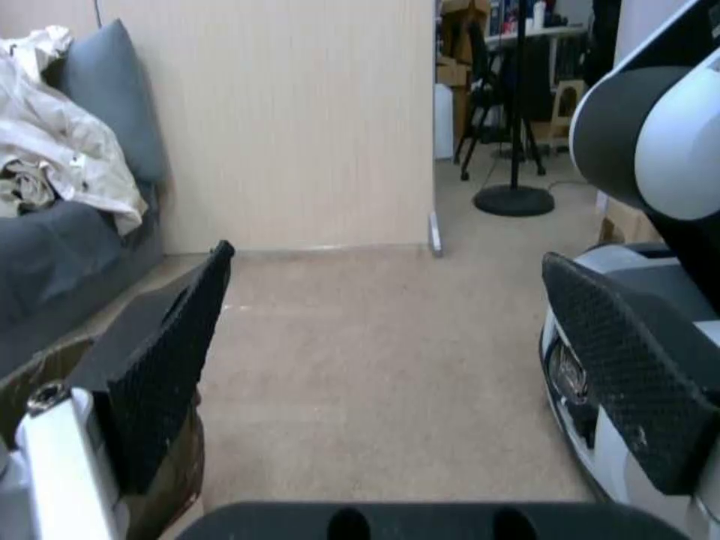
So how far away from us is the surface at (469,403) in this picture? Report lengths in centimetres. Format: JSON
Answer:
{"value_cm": 79.5}
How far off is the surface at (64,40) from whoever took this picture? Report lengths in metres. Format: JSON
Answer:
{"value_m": 1.305}
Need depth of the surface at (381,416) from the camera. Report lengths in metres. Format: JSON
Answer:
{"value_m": 0.784}
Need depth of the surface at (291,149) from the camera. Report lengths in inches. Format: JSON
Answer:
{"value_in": 58.5}
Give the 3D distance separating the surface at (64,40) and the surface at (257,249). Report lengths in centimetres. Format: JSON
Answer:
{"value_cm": 87.9}
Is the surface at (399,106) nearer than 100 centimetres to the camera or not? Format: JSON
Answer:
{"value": false}
